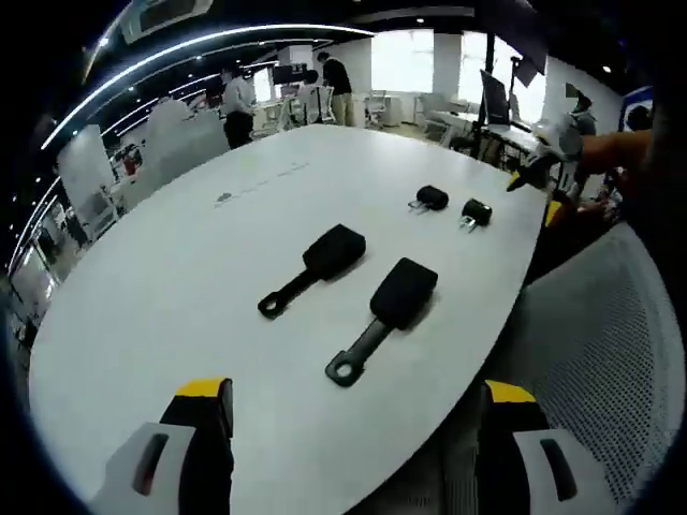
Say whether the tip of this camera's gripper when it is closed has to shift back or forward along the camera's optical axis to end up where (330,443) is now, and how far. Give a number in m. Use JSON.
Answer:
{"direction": "forward", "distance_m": 0.069}

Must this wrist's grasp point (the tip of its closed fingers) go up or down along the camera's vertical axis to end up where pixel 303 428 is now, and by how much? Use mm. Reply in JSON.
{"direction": "down", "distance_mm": 105}

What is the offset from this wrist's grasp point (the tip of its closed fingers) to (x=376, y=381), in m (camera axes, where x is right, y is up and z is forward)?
(0.025, -0.077, 0.143)

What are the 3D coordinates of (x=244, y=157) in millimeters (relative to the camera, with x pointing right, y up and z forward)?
(-510, 537, 879)

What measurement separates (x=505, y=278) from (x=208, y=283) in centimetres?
52.6

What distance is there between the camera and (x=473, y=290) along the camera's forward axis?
346 mm

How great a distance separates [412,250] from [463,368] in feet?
0.76

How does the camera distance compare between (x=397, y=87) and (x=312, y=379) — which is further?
(x=397, y=87)

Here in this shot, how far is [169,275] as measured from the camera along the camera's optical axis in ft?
1.03

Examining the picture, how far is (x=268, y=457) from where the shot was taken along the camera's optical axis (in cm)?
15.6

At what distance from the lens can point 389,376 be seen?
0.875 ft

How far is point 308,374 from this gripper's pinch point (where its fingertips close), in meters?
0.16

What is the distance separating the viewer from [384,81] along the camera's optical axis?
317.9 centimetres

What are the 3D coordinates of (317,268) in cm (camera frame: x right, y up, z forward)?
(-5.7, 0.5, 35.7)

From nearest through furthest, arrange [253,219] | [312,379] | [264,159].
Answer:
[312,379] → [253,219] → [264,159]

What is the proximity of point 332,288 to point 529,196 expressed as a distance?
0.74 meters

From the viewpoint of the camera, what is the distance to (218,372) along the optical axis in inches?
8.52

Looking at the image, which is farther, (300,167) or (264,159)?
(264,159)

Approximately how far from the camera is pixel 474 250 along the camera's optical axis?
407mm

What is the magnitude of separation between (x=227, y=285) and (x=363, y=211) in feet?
1.09

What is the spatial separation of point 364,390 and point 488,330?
0.677 ft

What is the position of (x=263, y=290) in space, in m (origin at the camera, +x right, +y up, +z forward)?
(-0.145, -0.029, 0.348)

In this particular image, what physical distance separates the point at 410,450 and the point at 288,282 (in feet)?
1.02

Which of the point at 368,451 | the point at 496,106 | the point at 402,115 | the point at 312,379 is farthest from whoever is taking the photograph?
the point at 402,115

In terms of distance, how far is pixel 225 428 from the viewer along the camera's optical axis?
0.06 metres

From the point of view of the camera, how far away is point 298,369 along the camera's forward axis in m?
0.25

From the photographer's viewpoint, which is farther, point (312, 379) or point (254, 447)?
point (312, 379)
